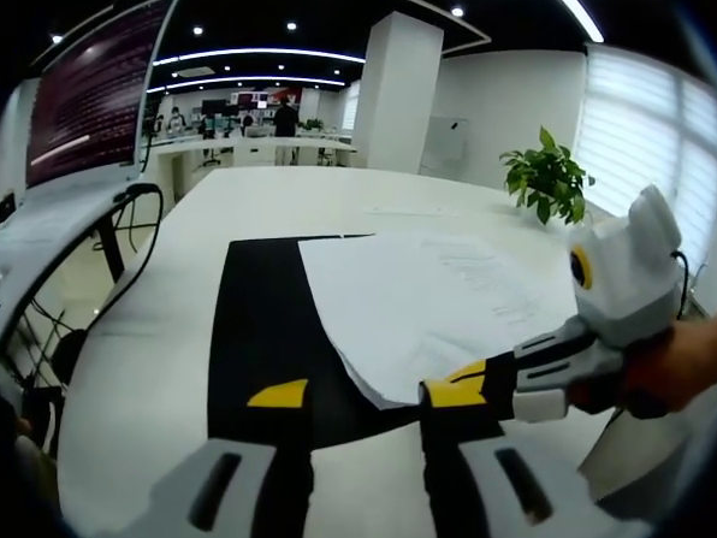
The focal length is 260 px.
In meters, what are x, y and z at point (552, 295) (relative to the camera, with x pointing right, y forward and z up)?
(0.319, 0.325, -0.045)

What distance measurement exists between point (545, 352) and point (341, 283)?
0.759ft

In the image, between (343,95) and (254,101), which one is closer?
(254,101)

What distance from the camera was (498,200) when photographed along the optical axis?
1.06 m

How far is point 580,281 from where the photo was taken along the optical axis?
10.3 centimetres

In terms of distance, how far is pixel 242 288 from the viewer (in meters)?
0.27

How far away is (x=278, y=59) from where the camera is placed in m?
4.31

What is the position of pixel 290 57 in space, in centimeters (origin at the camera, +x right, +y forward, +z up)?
(-165.4, 424.3, 497.7)

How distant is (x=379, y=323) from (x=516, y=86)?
3.37m

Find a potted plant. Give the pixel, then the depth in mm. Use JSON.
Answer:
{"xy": [544, 177], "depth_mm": 682}

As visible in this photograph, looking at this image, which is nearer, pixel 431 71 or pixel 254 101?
pixel 431 71

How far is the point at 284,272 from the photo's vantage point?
12.27 inches

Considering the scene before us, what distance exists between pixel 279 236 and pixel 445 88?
13.357 ft

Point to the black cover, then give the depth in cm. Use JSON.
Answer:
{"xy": [256, 327], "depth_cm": 22.5}

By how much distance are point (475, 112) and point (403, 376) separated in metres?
3.59

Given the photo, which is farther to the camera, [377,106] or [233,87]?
[233,87]

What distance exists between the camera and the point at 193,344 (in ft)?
0.63

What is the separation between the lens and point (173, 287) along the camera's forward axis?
25.2 centimetres

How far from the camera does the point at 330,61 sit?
474.0 cm
